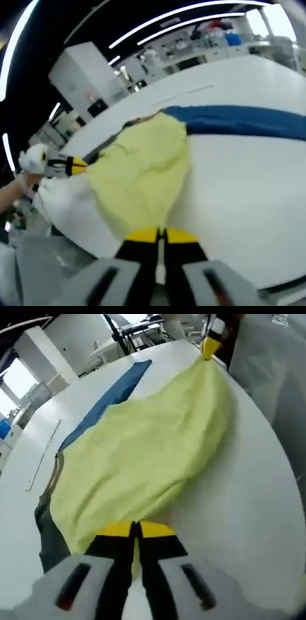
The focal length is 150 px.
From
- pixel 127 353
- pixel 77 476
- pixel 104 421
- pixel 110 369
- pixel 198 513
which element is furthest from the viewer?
pixel 127 353

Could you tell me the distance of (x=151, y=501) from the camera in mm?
168

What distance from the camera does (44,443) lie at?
40.8 centimetres

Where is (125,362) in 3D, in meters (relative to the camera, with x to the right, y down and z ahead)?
(-0.111, -0.494, 0.548)

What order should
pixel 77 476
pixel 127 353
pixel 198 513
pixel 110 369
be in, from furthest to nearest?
pixel 127 353 > pixel 110 369 > pixel 77 476 > pixel 198 513

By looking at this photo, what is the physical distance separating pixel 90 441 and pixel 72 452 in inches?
2.05

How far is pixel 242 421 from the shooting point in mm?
203

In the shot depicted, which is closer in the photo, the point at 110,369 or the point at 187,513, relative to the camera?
the point at 187,513

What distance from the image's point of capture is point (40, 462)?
35.2 centimetres

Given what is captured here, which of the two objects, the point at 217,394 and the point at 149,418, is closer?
the point at 217,394

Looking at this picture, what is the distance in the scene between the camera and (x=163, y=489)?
0.543 feet

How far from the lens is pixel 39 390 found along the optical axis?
5.604 ft

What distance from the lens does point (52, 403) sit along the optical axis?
2.164ft

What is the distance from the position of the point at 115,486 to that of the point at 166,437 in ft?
0.34

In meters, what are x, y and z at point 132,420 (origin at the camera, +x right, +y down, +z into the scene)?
(-0.039, -0.091, 0.269)

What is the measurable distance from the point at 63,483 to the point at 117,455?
127 mm

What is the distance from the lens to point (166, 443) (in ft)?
0.68

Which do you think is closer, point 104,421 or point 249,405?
point 249,405

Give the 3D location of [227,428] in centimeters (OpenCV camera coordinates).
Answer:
(12.2, -6.0, 20.7)

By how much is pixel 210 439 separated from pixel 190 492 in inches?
2.85

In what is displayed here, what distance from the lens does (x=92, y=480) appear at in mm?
217

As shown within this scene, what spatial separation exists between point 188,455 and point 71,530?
0.20 meters

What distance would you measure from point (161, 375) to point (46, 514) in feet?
1.48
